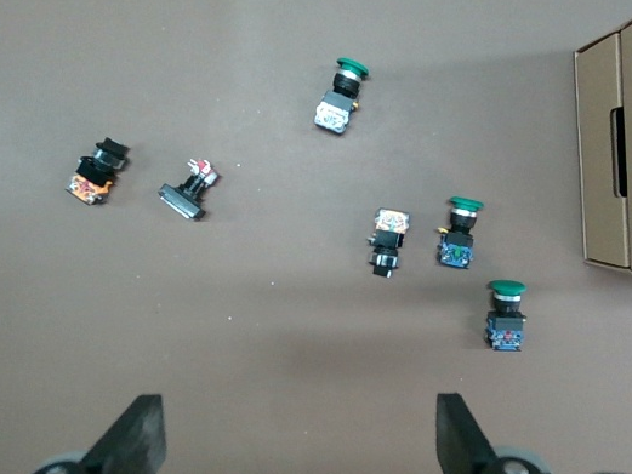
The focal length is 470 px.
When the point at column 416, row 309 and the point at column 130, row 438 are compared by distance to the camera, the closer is the point at column 130, row 438.
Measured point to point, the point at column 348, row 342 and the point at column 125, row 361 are 27.5 centimeters apart.
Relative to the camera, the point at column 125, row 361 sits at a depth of 58.0 centimeters.
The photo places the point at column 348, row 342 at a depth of 56.5 centimeters.
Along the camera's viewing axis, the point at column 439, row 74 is 53.3 centimeters out.
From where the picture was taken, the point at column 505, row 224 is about 54.3 centimeters away.
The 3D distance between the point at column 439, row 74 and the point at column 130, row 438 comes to 50.9 centimeters.
